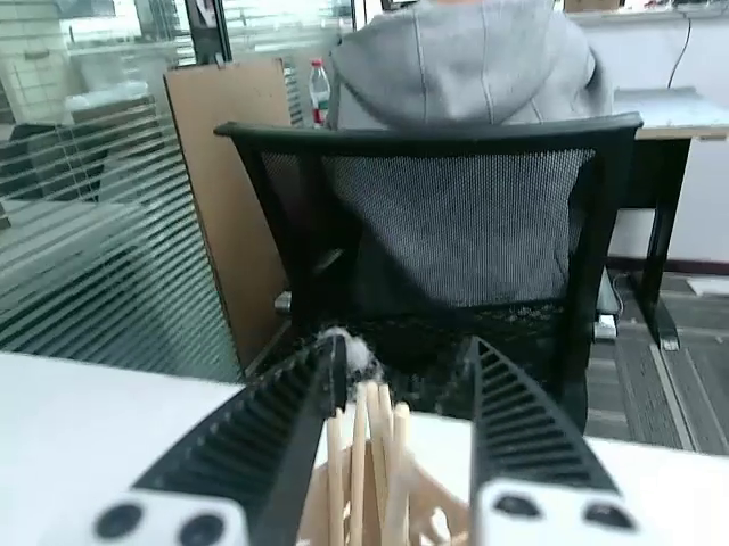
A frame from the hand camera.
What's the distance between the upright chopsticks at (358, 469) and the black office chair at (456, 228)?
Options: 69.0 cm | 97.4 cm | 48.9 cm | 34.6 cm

48.9 cm

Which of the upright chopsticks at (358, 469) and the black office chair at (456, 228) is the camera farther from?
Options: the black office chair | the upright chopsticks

the black office chair

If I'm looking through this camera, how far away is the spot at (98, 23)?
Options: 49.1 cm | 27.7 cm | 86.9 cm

86.9 cm

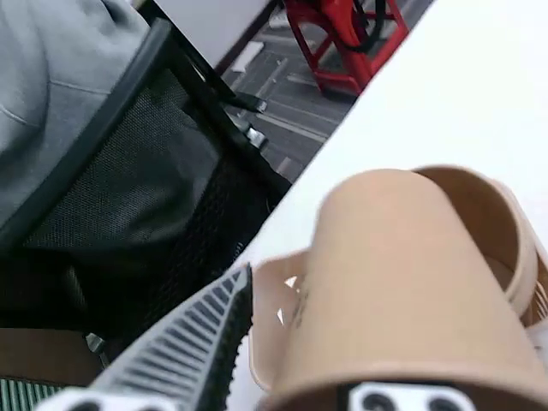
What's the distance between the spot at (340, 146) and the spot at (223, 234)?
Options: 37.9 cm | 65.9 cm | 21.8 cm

37.9 cm

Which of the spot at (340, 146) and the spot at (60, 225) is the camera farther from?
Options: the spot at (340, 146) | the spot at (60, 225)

the spot at (60, 225)

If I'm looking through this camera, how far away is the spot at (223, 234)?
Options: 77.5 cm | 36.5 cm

77.5 cm

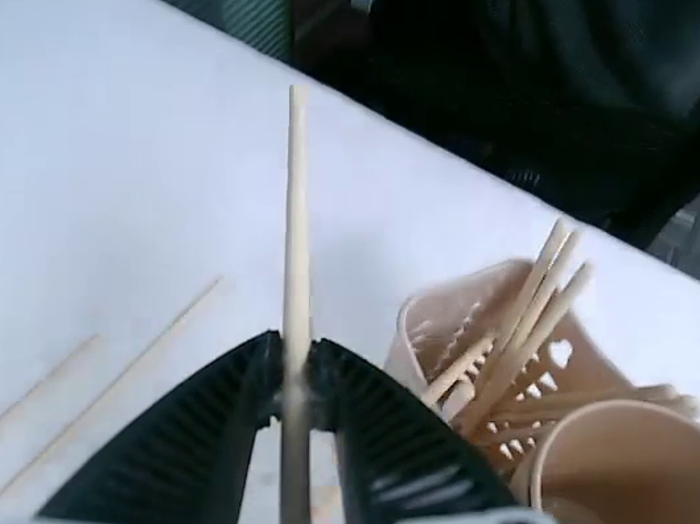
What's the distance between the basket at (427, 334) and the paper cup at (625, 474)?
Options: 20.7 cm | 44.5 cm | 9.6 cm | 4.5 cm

9.6 cm

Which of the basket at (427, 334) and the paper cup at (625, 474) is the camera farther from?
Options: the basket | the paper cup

the basket

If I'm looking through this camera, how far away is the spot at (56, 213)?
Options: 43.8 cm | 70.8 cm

43.8 cm

